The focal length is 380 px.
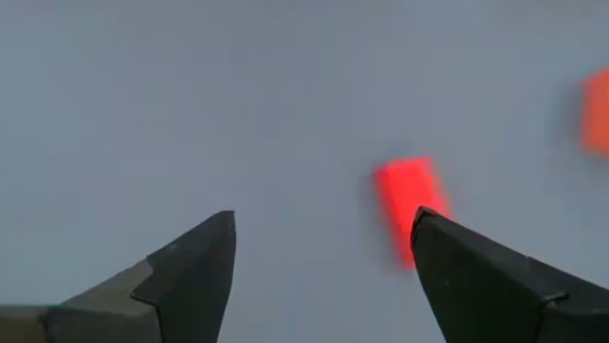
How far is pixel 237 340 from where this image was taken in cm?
19.5

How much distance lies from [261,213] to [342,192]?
5.3cm

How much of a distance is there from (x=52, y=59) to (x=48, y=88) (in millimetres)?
20

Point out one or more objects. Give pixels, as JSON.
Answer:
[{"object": "red brick", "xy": [411, 208]}]

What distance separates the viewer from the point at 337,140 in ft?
0.803

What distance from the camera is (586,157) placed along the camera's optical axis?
0.957 ft

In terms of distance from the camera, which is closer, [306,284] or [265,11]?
[306,284]

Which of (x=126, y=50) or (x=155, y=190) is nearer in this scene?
(x=155, y=190)

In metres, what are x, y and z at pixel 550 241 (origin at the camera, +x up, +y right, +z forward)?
(-0.047, 0.167, 0.261)

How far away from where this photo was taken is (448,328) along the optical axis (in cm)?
8.7

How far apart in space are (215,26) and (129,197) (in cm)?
12.8

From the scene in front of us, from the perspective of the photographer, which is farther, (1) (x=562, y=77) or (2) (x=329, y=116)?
(1) (x=562, y=77)

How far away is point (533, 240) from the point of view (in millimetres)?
258

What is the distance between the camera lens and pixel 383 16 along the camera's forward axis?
0.943 ft

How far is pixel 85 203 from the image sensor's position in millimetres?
196

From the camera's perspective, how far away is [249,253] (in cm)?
21.0

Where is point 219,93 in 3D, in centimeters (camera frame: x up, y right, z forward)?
(5.0, -5.4, 23.5)
